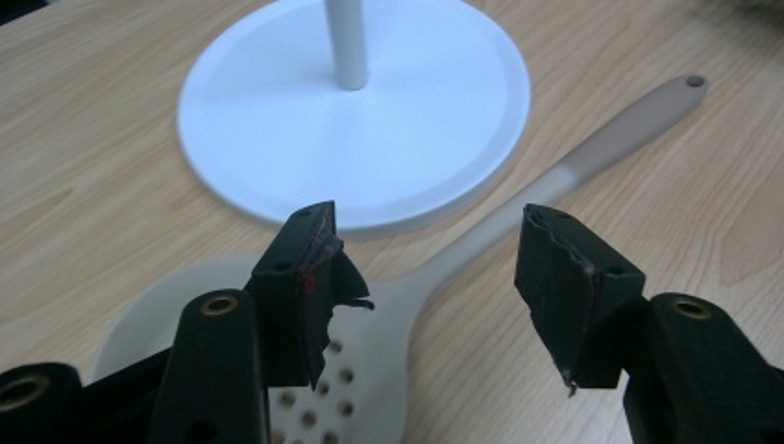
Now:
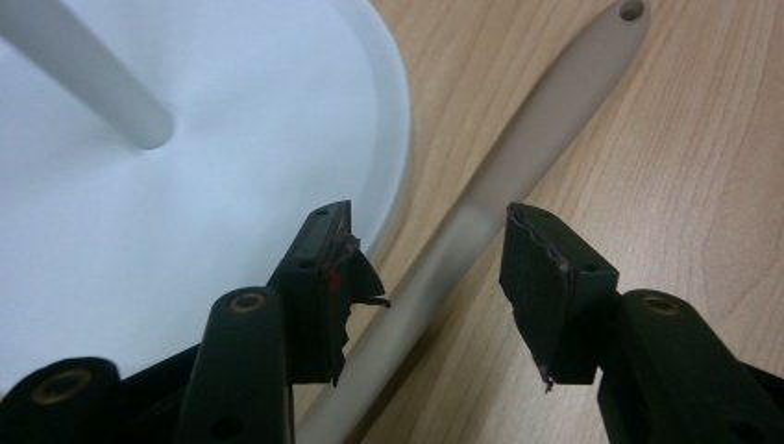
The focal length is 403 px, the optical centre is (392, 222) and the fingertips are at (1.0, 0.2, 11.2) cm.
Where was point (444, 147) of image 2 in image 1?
[545, 137]
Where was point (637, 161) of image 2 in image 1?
[682, 176]
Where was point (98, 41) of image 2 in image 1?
[359, 10]
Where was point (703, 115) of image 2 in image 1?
[737, 160]
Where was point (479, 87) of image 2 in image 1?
[576, 109]
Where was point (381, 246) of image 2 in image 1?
[488, 187]
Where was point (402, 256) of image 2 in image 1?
[504, 193]
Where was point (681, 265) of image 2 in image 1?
[705, 245]
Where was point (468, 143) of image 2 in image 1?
[562, 139]
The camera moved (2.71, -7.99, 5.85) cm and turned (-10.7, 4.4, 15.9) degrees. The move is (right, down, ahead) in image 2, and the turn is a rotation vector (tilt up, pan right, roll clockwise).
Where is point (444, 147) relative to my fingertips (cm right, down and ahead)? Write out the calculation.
Same point in image 1: (545, 137)
Lens distortion: small
Corrected for the turn = (545, 137) rotated by (10.7, -4.4, -15.9) degrees = (479, 21)
Disparity in y = 21 - 147 = -126 px
Pixels from centre = 21 - 222 = -201 px
Depth = (focal length * move down - pixels from centre * move ahead) / disparity = (403 * (-7.99) - (-201) * 5.85) / (-126) = (-3219.97 - (-1175.85)) / (-126) = -2044.12 / (-126) = 16.2 cm
Right of the camera = (x - centre x) * depth / focal length = (444 - 392) * 16.2 / 403 = 2.1 cm
Down from the camera = (y - centre y) * depth / focal length = (147 - 222) * 16.2 / 403 = -3.0 cm
From the fingertips = (right, down, depth) - fingertips = (2.1, -3.0, 16.2) - (1.0, 0.2, 11.2) = (1.1, -3.2, 5.0) cm
Is that point where the fingertips would close? no
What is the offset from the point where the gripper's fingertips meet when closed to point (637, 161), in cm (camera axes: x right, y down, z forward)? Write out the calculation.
Same point in image 1: (682, 176)
Lens distortion: small
Corrected for the turn = (682, 176) rotated by (10.7, -4.4, -15.9) degrees = (619, 27)
Disparity in y = 27 - 161 = -134 px
Pixels from centre = 27 - 222 = -195 px
Depth = (focal length * move down - pixels from centre * move ahead) / disparity = (403 * (-7.99) - (-195) * 5.85) / (-134) = (-3219.97 - (-1140.75)) / (-134) = -2079.22 / (-134) = 15.5 cm
Right of the camera = (x - centre x) * depth / focal length = (637 - 392) * 15.5 / 403 = 9.4 cm
Down from the camera = (y - centre y) * depth / focal length = (161 - 222) * 15.5 / 403 = -2.3 cm
From the fingertips = (right, down, depth) - fingertips = (9.4, -2.3, 15.5) - (1.0, 0.2, 11.2) = (8.4, -2.5, 4.3) cm
Is that point where the fingertips would close? no
